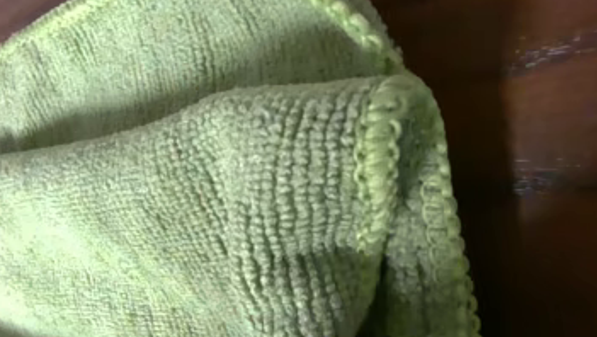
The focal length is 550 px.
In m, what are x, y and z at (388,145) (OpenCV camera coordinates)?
(0.011, -0.003, 0.069)

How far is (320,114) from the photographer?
0.242ft

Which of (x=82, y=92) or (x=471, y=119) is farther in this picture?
(x=82, y=92)

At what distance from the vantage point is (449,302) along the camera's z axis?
73 millimetres

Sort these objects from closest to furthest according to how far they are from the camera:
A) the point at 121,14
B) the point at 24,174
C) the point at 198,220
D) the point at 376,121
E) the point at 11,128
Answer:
the point at 376,121, the point at 198,220, the point at 121,14, the point at 24,174, the point at 11,128

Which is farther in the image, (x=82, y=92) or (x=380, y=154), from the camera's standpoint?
(x=82, y=92)

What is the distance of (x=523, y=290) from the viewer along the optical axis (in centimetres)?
7.2

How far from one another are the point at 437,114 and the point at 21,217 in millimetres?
125

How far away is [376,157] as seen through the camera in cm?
7.0

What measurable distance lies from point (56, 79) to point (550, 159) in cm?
12.1

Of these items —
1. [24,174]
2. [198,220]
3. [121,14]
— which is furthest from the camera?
[24,174]

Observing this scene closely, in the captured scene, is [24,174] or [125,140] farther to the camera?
[24,174]

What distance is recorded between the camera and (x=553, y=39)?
66mm

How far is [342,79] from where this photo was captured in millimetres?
86

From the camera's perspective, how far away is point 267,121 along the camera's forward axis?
7.8 cm

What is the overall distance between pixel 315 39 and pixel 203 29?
0.026 meters

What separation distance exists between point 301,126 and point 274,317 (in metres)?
0.027

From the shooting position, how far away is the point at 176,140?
9.6cm

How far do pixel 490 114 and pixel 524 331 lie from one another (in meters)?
0.029

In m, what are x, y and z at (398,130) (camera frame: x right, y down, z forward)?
(0.013, -0.005, 0.069)

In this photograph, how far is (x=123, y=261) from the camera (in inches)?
4.77

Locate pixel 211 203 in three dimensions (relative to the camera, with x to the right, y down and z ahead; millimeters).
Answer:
(-14, 6, 92)

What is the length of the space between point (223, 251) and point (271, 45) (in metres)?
0.036
